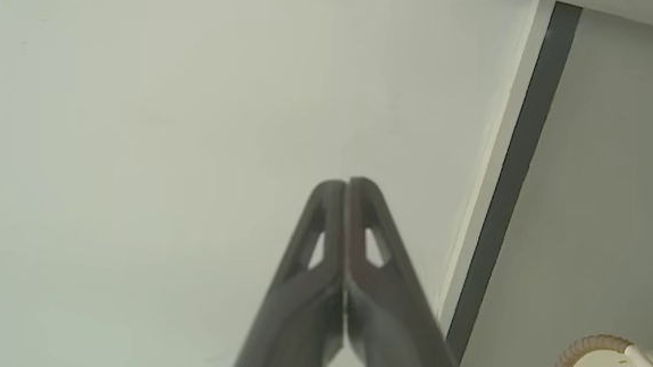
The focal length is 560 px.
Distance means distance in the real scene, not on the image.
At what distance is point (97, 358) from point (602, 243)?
62.8 cm

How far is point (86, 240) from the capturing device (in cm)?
65.7

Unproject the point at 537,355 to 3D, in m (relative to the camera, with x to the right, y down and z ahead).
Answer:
(0.270, 0.220, 0.716)

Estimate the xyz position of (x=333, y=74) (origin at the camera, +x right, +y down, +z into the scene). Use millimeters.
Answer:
(7, -123, 622)

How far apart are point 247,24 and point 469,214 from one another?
386 millimetres

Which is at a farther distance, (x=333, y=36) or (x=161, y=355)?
(x=161, y=355)

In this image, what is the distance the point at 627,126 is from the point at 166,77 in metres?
0.504

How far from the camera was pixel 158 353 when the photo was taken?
751 mm

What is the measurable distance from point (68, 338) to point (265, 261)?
252 mm

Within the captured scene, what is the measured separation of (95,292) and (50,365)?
12.1 cm

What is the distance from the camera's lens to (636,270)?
571mm

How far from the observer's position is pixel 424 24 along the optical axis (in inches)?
24.16

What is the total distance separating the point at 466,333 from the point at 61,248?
1.844ft

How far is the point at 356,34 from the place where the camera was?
1.985ft

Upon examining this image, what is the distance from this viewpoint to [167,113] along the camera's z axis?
1.991 feet

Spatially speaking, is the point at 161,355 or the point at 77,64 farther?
the point at 161,355

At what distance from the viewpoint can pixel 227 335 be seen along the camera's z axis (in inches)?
29.81

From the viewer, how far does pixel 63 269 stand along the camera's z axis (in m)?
0.667

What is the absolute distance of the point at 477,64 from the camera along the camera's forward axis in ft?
2.133

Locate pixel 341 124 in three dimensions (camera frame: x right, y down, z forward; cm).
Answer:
(1.7, -6.9, 65.2)
